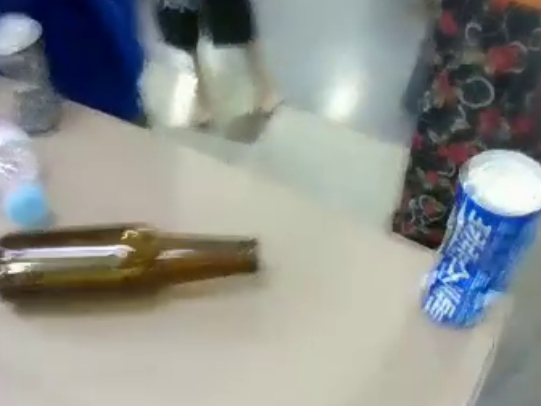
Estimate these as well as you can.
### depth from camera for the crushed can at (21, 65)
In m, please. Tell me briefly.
Maybe 0.48 m.

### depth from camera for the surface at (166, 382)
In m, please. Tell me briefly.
Maybe 0.37 m.

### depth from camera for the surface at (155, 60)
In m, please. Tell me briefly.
Maybe 2.26 m.

